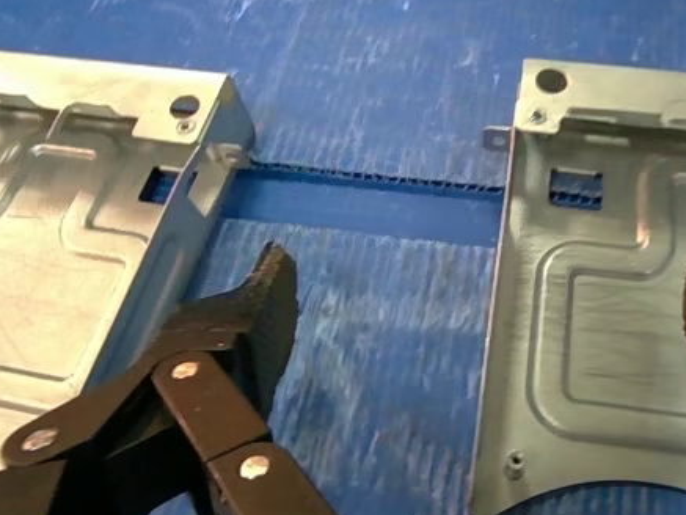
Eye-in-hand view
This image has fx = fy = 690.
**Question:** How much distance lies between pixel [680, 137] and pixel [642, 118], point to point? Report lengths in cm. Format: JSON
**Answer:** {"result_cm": 2.4}

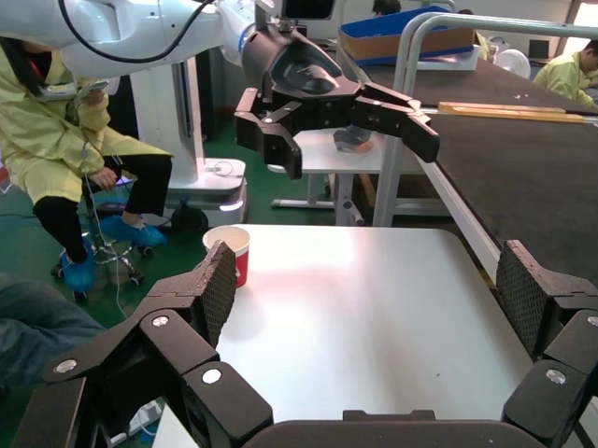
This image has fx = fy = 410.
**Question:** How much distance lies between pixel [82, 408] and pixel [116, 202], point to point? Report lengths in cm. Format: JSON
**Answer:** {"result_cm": 213.8}

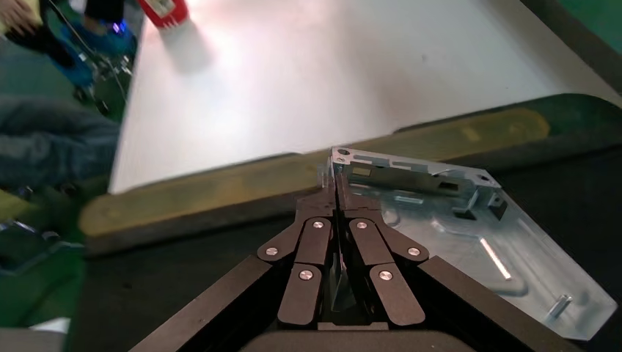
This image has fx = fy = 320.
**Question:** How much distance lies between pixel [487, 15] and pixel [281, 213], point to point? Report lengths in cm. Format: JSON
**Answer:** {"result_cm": 41.0}

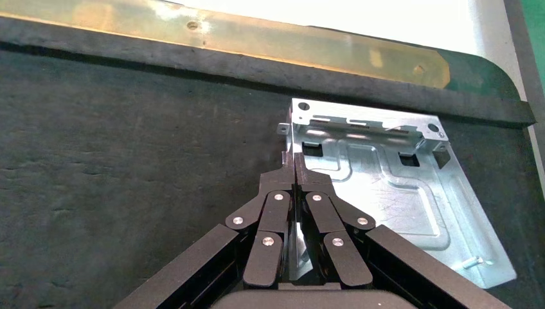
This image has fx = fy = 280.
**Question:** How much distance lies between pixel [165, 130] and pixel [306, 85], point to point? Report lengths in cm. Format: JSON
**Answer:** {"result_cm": 10.9}

